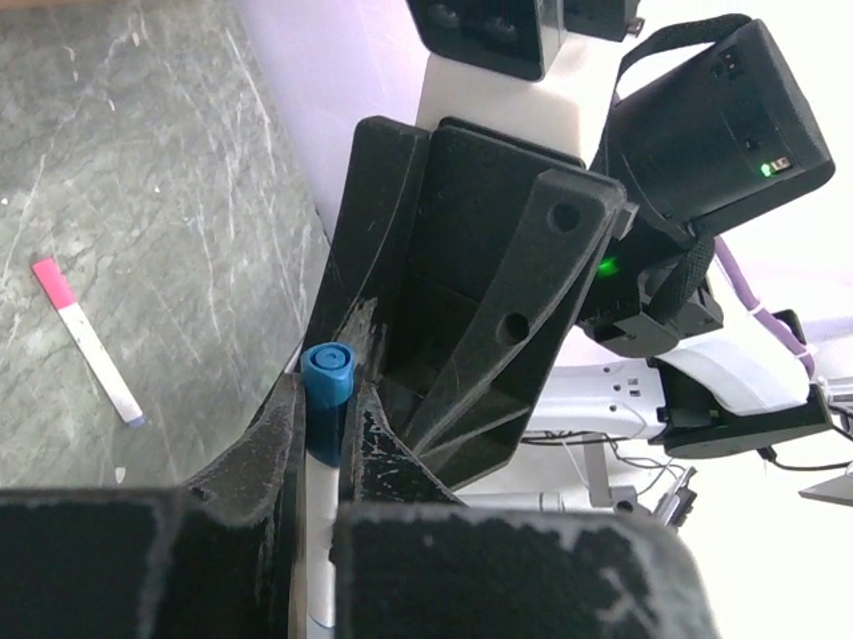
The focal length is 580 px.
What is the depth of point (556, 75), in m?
0.164
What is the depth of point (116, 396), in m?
0.374
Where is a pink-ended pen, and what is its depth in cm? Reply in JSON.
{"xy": [44, 269], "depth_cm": 33.8}
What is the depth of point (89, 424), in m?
0.359
